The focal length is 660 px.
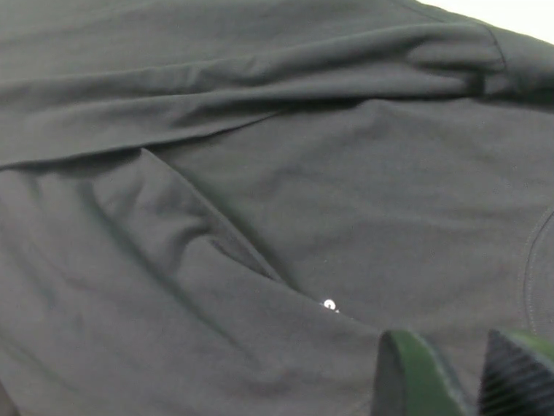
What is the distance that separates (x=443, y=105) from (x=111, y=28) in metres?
0.250

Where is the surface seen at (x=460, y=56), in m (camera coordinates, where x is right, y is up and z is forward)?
(0.126, 0.105, 0.475)

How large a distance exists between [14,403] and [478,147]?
327 millimetres

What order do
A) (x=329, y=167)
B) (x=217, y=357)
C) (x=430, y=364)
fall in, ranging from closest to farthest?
(x=430, y=364)
(x=217, y=357)
(x=329, y=167)

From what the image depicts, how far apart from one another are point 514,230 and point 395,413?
0.351 m

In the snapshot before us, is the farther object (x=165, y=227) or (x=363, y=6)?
(x=363, y=6)

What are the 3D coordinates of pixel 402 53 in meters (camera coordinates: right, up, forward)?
(0.088, 0.109, 0.478)

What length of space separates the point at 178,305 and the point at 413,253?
0.145 m

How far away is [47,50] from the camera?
0.488 metres

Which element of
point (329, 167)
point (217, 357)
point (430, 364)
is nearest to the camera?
point (430, 364)

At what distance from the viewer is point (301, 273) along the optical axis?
40.4 centimetres

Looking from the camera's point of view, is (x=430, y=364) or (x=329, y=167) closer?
(x=430, y=364)

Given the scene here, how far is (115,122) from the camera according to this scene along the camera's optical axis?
0.456 meters

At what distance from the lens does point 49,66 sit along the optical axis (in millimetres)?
482

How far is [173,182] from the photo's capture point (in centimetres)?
43.2

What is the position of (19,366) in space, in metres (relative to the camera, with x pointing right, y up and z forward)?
(-0.152, -0.093, 0.379)

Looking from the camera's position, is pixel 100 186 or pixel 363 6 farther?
pixel 363 6

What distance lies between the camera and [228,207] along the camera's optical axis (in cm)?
42.5

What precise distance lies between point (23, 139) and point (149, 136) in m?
0.090

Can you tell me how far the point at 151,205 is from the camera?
0.426 meters

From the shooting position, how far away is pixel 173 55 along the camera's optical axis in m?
0.484

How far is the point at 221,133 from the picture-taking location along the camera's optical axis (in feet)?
1.481

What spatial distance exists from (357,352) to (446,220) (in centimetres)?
10.2
